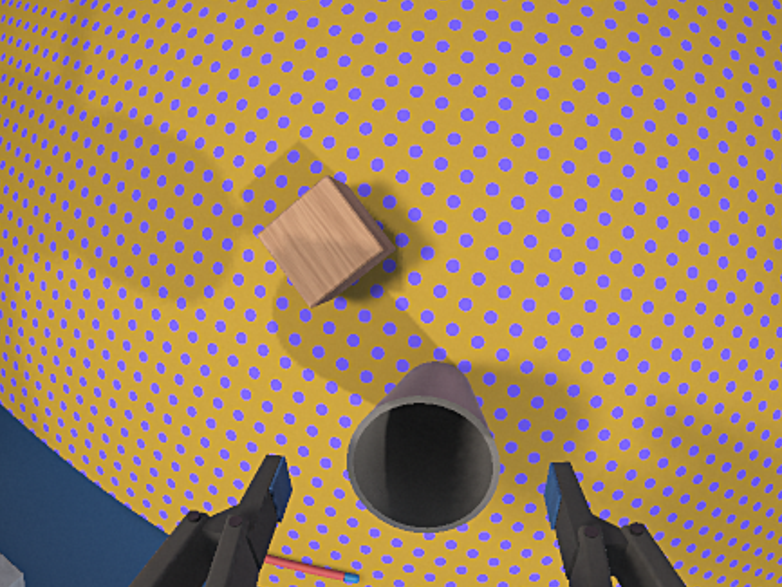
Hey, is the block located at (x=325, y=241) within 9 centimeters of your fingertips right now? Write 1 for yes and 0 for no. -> 0
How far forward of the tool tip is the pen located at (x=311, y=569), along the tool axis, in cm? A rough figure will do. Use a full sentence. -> The approach-axis offset between the TCP and the pen located at (x=311, y=569) is 8 centimeters.
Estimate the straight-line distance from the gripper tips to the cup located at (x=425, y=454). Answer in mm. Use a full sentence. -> The cup located at (x=425, y=454) lies roughly 100 millimeters from the fingertips.
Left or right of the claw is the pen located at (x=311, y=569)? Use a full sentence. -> With respect to the fingers, the pen located at (x=311, y=569) is located on the left.
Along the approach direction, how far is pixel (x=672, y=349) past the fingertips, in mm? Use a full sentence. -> The along-axis distance from the fingertips to pixel (x=672, y=349) works out to 126 millimeters.
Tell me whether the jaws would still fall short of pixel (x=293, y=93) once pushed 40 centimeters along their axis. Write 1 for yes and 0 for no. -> 0
